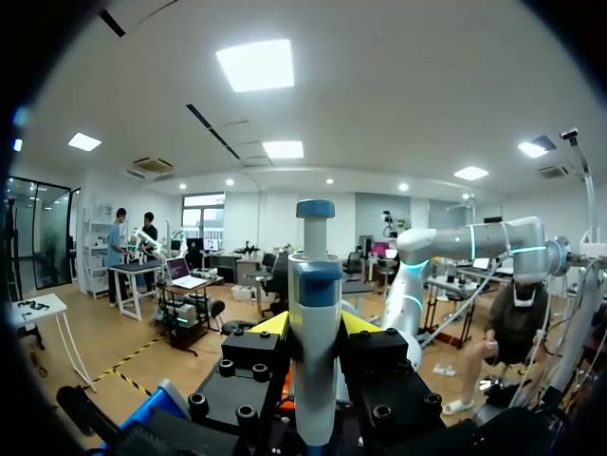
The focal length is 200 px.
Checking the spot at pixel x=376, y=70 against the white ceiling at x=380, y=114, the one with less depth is the spot at pixel x=376, y=70.
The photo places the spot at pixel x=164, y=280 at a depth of 1.64 m.
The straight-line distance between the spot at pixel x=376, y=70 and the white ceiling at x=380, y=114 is 0.75 m.
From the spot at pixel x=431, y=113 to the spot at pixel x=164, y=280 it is 3.43 m.
